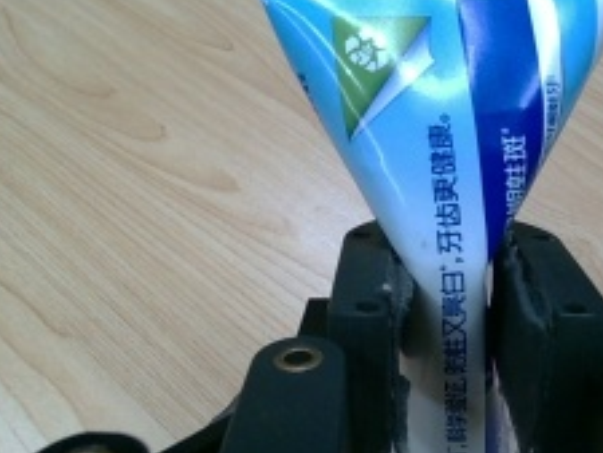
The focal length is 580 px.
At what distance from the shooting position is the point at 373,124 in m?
0.079

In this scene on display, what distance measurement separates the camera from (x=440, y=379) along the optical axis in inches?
3.55

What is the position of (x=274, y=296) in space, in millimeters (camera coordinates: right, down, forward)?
(-10, 29, 249)

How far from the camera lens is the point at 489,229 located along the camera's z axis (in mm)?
82

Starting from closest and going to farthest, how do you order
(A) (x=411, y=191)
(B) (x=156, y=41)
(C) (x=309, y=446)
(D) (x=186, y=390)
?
(C) (x=309, y=446), (A) (x=411, y=191), (D) (x=186, y=390), (B) (x=156, y=41)

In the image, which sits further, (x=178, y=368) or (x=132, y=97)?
(x=132, y=97)

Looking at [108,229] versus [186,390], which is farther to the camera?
[108,229]

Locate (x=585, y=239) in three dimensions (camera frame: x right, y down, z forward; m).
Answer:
(0.126, 0.006, 0.242)

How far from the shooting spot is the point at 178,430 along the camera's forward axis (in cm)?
22.7

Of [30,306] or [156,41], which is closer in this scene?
[30,306]

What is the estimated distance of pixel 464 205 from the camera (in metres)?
0.081

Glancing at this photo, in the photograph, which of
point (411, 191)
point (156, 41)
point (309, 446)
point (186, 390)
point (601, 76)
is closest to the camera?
point (309, 446)

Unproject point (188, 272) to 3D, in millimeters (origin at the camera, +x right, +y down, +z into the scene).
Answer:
(-47, 20, 261)

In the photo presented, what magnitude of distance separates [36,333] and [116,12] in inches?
7.46

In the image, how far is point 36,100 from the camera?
1.062 ft

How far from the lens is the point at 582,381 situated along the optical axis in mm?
68

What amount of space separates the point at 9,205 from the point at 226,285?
0.112 m

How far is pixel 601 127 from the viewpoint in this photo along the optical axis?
0.271 meters

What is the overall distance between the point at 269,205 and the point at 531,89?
204mm

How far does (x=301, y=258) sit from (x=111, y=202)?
94 mm

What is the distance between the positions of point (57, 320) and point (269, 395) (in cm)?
21.5

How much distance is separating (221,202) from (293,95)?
0.232 feet

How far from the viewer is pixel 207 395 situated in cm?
23.2
